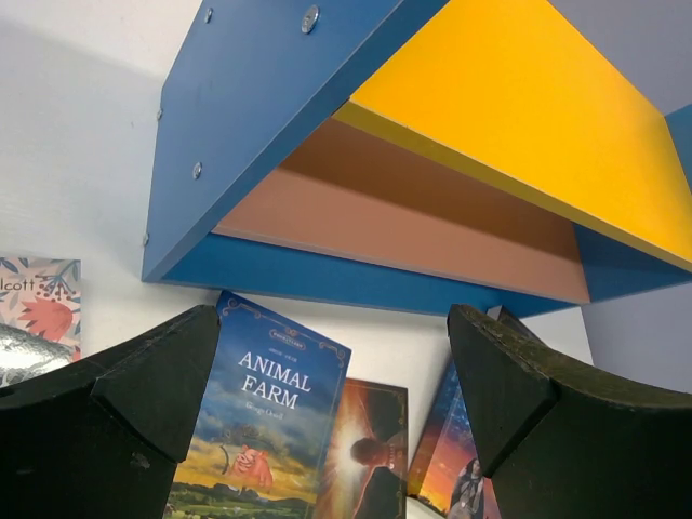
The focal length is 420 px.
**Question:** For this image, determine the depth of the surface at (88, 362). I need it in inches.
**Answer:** 3.6

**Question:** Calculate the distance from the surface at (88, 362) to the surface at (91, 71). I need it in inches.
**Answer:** 15.0

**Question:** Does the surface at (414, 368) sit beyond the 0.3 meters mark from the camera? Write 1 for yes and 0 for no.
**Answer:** 1

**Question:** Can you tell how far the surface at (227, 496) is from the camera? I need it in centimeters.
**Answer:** 32.2

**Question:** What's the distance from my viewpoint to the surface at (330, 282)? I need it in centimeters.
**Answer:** 45.8

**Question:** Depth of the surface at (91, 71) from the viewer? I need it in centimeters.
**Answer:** 37.1

